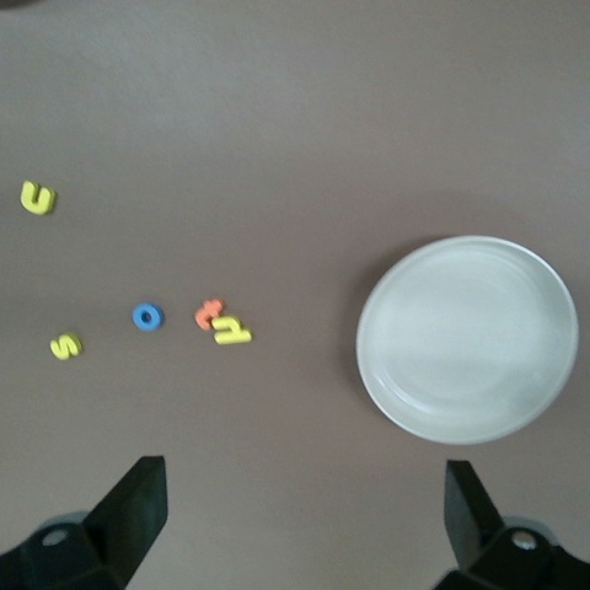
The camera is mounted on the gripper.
I need the approach-axis distance from the fingertips to the beige plate at (466, 338). Roughly is fine. Don't use digits. -> Twenty-eight centimetres.
Figure out whether the beige plate at (466, 338) lies left or right of the hand. -> Right.
